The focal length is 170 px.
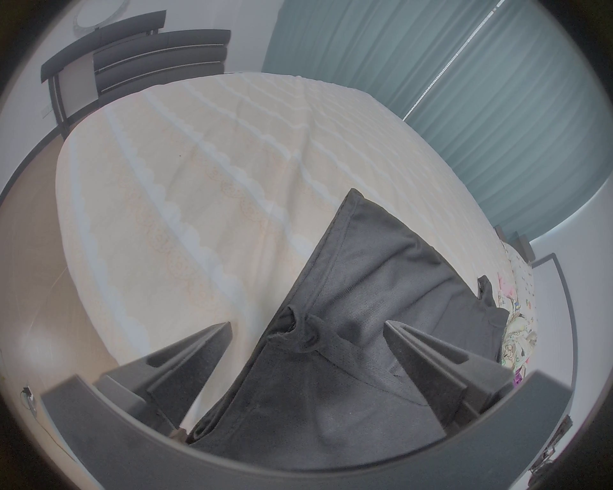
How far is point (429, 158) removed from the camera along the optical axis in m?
0.56

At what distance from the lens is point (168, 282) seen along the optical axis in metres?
0.10

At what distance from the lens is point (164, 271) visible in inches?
3.92

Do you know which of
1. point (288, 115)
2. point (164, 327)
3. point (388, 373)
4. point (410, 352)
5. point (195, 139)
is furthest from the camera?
point (288, 115)

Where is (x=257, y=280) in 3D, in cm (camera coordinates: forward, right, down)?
(12.5, -3.7, 2.8)

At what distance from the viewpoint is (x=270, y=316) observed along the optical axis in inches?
4.62

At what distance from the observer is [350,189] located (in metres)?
0.22

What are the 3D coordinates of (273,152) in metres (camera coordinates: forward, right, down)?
(0.195, -0.041, -0.119)

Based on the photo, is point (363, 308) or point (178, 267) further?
point (363, 308)

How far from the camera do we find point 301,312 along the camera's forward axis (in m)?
0.12

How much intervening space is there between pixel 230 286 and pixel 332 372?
0.318 ft

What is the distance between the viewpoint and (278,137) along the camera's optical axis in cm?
21.4

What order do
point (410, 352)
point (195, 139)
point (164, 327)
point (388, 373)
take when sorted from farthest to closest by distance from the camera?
point (195, 139) → point (388, 373) → point (164, 327) → point (410, 352)

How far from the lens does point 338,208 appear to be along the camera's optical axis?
194 mm

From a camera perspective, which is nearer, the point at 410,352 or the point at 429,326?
the point at 410,352

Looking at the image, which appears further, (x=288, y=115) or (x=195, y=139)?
(x=288, y=115)

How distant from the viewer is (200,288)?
0.11 metres

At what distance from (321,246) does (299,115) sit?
276 mm

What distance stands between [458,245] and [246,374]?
46.8 centimetres

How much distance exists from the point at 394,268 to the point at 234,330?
17.0cm

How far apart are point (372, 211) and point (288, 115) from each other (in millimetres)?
237

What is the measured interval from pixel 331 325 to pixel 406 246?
145 millimetres

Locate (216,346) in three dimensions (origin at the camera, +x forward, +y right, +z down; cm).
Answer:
(7.4, -4.8, 5.4)
